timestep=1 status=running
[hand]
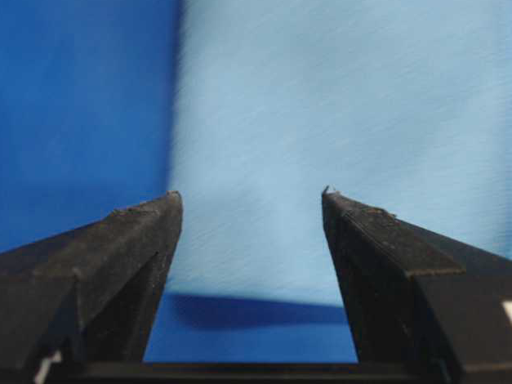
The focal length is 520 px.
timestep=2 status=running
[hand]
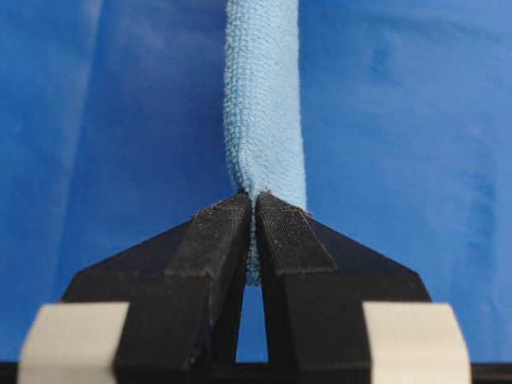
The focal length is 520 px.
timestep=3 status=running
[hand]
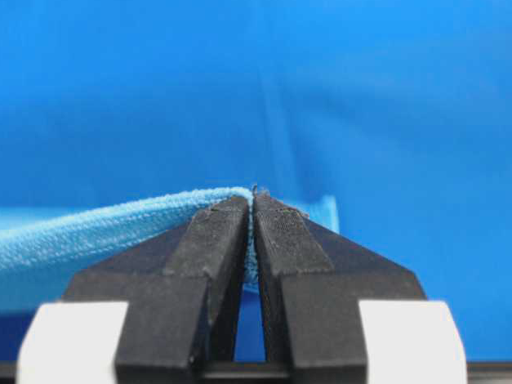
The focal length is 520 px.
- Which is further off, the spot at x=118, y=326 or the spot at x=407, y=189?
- the spot at x=407, y=189
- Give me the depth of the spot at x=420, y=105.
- 27.2 cm
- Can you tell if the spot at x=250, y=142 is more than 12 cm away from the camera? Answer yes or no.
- yes
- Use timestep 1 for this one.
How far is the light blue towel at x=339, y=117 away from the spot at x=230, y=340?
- 10.1 cm
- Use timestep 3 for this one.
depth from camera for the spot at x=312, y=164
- 26.4 cm
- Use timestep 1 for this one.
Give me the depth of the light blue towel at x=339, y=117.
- 21.5 cm
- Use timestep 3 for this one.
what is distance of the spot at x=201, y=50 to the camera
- 29.4 cm
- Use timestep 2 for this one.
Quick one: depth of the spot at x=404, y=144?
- 30.8 cm
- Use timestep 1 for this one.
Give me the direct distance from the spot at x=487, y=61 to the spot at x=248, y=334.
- 15.1 cm
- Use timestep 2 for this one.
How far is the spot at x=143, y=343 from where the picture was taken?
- 7.3 cm
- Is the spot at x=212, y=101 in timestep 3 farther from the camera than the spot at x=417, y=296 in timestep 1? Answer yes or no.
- yes
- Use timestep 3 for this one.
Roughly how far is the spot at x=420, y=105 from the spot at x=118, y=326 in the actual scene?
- 23.2 cm
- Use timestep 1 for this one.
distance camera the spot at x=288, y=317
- 20.9 cm
